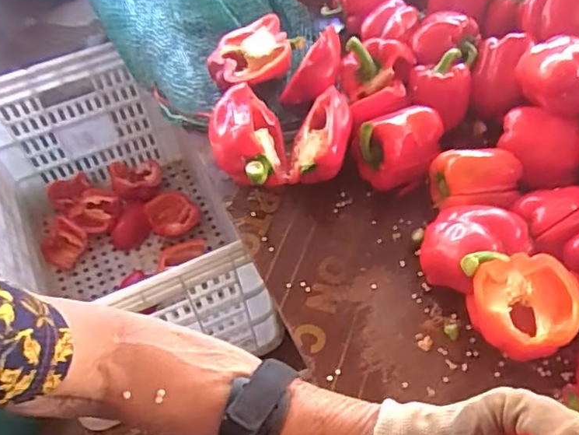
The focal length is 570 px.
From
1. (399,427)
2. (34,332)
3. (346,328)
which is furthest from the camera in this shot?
(346,328)

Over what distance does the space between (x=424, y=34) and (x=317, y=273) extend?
33.2cm

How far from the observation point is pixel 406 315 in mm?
546

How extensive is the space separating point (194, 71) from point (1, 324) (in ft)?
1.768

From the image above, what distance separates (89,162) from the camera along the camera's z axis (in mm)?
1110

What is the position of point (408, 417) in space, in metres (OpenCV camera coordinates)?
(0.072, 0.120, 0.331)

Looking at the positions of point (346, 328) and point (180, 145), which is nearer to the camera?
point (346, 328)

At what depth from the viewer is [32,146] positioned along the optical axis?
1.042 metres

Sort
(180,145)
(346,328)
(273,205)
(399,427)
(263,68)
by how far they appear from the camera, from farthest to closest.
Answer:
(180,145), (263,68), (273,205), (346,328), (399,427)

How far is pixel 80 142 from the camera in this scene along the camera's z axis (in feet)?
3.552

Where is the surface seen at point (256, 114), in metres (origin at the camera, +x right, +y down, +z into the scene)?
(-0.037, -0.116, 0.658)

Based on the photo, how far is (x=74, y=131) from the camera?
3.488 ft

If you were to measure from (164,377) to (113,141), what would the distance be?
2.783ft

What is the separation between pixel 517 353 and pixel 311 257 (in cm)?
22.8

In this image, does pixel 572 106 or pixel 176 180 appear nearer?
pixel 572 106

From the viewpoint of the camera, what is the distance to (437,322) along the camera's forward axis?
540 millimetres

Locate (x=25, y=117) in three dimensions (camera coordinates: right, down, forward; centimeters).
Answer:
(-44.6, -16.6, 99.9)

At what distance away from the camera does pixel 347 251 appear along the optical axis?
1.962 ft

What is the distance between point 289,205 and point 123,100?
1.817 ft

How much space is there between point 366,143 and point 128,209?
61.2 cm

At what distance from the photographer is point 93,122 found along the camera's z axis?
1069mm

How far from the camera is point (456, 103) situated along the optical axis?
0.647 m

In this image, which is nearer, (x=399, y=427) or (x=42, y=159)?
(x=399, y=427)
